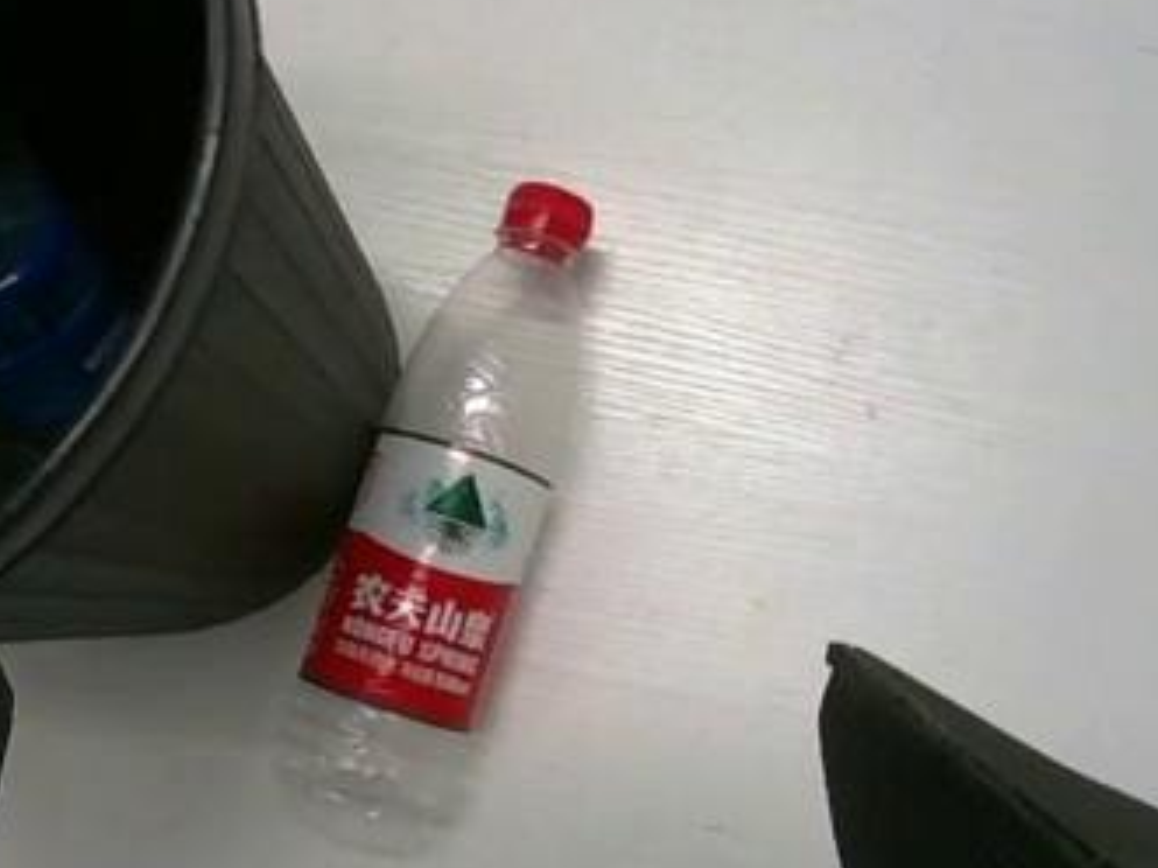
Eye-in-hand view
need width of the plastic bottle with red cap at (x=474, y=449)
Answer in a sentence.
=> The plastic bottle with red cap at (x=474, y=449) is approximately 61 mm in width.
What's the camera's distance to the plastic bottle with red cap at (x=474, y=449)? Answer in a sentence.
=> By my estimate, the plastic bottle with red cap at (x=474, y=449) is 455 mm from the camera.
